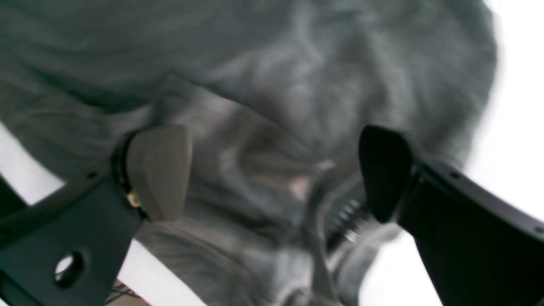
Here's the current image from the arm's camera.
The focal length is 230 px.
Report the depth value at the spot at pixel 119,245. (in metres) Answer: It's about 0.07 metres away.
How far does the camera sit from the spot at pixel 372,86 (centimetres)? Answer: Looks like 19 centimetres.
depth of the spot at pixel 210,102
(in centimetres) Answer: Roughly 19 centimetres from the viewpoint.
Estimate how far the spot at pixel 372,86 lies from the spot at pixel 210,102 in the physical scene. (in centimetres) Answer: Estimated: 13 centimetres.
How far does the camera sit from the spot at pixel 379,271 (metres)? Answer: It's about 0.20 metres away.
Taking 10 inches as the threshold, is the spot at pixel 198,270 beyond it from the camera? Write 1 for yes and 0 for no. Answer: 0
